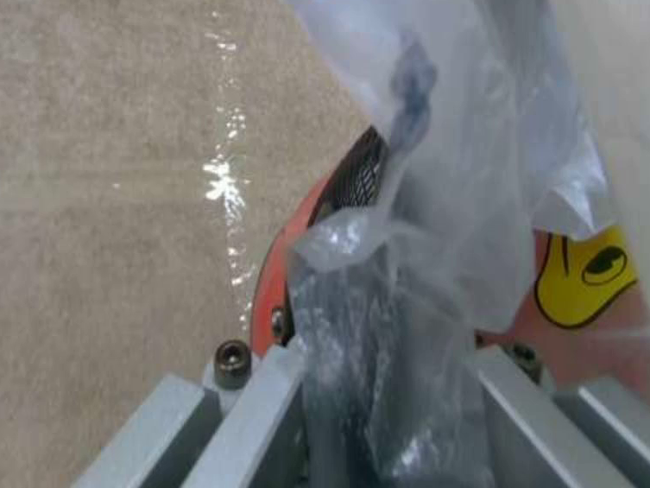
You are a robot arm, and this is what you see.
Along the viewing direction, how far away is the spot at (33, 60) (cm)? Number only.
45.9
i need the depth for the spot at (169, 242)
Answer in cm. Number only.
45.3
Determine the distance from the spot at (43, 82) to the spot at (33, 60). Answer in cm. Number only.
2.5
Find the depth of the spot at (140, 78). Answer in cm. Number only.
50.2
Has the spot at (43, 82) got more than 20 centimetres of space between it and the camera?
yes
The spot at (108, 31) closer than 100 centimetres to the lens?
yes
